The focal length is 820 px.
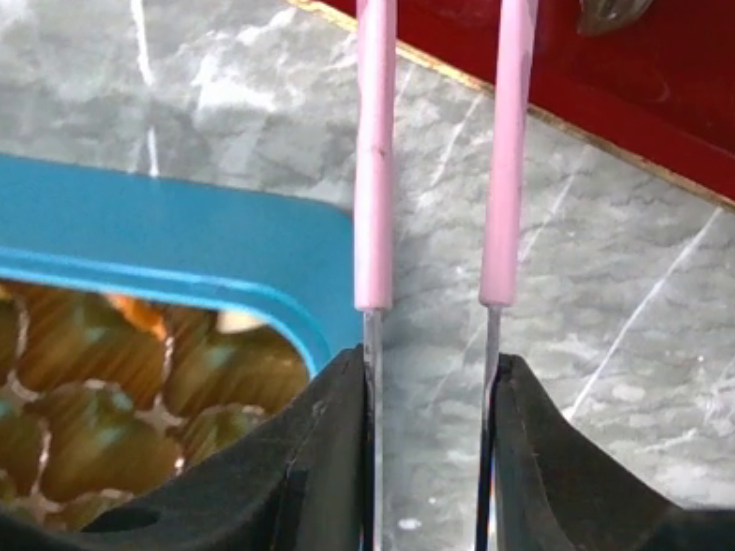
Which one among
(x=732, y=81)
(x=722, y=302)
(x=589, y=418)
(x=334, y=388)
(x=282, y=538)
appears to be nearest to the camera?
(x=282, y=538)

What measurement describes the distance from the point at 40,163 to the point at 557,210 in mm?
158

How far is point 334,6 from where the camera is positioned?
7.88 inches

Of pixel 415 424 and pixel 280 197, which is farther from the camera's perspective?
pixel 415 424

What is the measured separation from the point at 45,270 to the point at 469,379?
0.130 m

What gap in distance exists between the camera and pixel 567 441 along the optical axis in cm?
9.6

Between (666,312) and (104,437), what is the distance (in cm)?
19.0

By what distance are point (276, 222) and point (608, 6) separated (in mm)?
107

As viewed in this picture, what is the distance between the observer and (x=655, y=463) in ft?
0.865

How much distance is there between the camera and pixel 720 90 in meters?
0.202

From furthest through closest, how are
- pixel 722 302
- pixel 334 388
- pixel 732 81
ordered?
1. pixel 722 302
2. pixel 732 81
3. pixel 334 388

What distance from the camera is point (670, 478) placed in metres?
0.266

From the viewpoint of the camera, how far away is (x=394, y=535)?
0.305 m

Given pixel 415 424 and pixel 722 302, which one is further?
pixel 415 424

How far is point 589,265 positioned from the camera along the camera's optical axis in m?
0.236

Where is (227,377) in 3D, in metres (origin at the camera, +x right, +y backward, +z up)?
(-0.041, -0.248, -0.030)

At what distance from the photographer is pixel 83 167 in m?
0.259

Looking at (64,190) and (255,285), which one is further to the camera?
(64,190)

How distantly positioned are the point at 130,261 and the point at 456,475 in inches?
5.45

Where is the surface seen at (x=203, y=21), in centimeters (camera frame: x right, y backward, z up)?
(-4.4, -22.9, 7.0)

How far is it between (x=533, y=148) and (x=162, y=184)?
0.111 meters

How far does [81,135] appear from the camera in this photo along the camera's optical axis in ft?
0.838

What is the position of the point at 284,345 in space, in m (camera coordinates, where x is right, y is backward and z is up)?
(-0.026, -0.262, -0.022)
